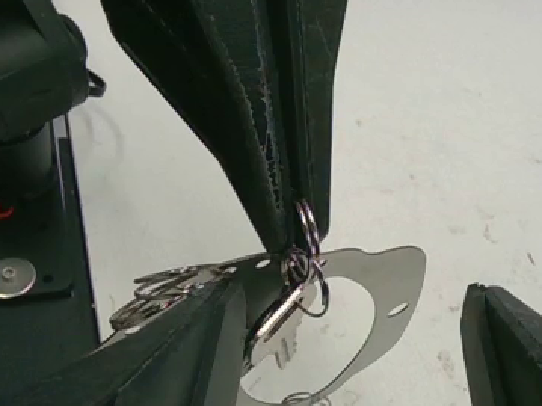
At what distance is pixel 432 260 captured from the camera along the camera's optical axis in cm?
51.2

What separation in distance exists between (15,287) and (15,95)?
0.124 metres

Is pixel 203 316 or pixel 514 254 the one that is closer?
pixel 203 316

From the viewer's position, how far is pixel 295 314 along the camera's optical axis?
0.164m

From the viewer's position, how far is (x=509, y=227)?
0.552 m

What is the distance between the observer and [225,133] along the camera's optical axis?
0.500ft

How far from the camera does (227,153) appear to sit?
0.514 ft

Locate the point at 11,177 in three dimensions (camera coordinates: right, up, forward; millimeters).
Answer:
(-162, 16, 441)

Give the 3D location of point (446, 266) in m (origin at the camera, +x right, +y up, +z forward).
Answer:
(0.141, -0.051, 0.512)

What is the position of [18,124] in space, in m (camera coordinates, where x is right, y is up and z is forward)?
(-0.136, 0.043, 0.382)

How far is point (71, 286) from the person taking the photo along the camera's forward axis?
437 millimetres

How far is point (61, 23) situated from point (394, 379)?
0.303m

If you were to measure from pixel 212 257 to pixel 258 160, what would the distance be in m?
0.338

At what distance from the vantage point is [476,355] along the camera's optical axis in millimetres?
129

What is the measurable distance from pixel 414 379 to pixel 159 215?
217mm

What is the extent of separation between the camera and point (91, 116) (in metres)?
0.539

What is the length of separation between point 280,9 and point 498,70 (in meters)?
0.620

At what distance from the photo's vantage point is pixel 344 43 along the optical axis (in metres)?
0.666

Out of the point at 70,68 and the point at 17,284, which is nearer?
the point at 70,68

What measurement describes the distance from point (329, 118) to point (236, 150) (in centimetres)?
2.2

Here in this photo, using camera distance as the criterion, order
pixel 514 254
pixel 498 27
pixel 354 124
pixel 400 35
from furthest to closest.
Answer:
pixel 498 27
pixel 400 35
pixel 354 124
pixel 514 254

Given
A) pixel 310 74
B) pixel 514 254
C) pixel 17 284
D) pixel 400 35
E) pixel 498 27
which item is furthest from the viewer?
pixel 498 27

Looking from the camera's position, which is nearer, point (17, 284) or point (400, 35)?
point (17, 284)
